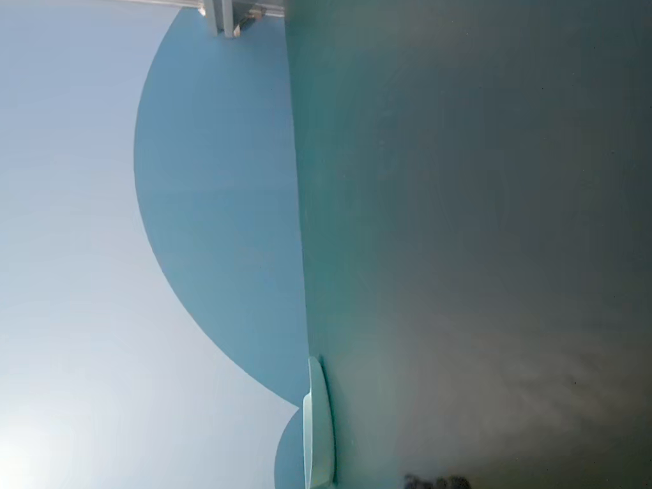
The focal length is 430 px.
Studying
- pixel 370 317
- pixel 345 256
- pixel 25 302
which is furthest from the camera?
pixel 25 302

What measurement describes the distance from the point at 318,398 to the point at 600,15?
1.437 ft

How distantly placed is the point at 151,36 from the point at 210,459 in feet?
1.795

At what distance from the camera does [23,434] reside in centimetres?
63.8

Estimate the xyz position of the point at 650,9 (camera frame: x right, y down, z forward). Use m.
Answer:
(0.063, -0.043, 0.074)

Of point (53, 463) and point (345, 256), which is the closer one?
point (345, 256)

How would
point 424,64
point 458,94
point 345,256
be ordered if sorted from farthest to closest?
point 345,256, point 424,64, point 458,94

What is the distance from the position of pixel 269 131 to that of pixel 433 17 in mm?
488

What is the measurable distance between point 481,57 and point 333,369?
1.129ft

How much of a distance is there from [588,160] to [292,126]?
57.4 cm

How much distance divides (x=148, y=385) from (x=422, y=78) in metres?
0.601

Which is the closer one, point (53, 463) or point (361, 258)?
point (361, 258)

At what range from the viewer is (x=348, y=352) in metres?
0.353

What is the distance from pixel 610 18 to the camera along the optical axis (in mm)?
84

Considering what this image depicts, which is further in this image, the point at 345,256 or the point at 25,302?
the point at 25,302

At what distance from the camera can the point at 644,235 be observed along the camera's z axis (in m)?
0.077

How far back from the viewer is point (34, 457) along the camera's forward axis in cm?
64.1

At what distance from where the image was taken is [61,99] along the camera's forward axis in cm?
62.1

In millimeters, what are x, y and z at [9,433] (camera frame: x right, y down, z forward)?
(-392, 229, 637)

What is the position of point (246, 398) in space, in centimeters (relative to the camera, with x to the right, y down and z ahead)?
(-10.9, 21.3, 66.4)

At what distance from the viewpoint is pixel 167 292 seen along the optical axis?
646 millimetres

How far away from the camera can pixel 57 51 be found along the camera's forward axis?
61.6 cm

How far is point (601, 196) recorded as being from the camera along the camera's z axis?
0.287 ft
